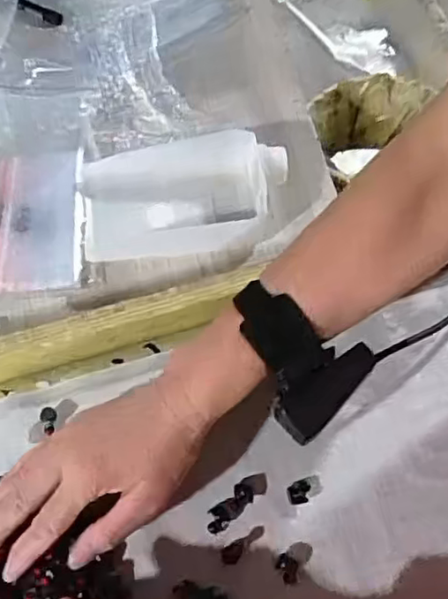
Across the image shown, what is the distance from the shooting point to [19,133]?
2.059ft

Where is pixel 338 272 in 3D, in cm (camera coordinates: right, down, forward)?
(6.6, -1.5, 37.5)

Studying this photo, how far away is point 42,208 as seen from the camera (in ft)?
2.018

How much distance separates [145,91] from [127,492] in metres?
0.453

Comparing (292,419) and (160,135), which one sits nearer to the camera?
(292,419)

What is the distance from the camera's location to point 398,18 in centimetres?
146.0

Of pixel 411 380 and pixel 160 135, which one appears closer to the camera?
pixel 411 380

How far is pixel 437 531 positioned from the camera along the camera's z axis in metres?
0.410

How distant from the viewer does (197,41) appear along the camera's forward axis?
71.5 cm

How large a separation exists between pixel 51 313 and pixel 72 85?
0.819ft

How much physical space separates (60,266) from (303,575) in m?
0.356

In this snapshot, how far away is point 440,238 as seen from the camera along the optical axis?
367mm

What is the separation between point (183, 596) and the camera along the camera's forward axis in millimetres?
383

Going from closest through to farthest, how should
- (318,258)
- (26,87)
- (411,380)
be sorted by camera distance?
(318,258) → (411,380) → (26,87)

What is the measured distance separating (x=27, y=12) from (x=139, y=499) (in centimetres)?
57.8

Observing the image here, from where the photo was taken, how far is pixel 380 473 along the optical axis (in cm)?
42.4

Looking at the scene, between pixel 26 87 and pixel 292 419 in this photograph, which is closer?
pixel 292 419

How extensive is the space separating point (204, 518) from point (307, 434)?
94mm

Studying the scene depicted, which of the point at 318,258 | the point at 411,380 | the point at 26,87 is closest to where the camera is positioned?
the point at 318,258

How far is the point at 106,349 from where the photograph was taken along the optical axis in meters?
0.452

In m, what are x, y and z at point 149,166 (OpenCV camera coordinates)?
(-0.075, -0.128, 0.613)

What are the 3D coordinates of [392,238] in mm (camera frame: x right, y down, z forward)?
(96, -33, 367)

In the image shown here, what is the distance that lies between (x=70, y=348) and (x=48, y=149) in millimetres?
282
